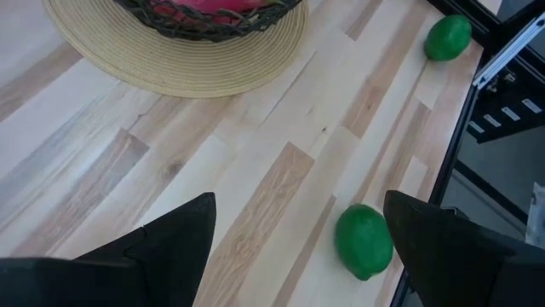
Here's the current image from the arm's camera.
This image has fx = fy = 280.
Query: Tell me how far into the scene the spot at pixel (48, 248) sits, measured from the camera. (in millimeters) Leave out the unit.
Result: 271
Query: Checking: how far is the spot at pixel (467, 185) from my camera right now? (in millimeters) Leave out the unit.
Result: 1544
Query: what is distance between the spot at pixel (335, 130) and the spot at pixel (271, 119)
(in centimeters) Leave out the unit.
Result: 9.9
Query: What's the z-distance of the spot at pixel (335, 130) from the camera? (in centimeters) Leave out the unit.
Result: 40.7
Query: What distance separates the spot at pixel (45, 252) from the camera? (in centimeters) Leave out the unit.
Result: 26.9
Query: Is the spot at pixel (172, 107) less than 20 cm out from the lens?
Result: No
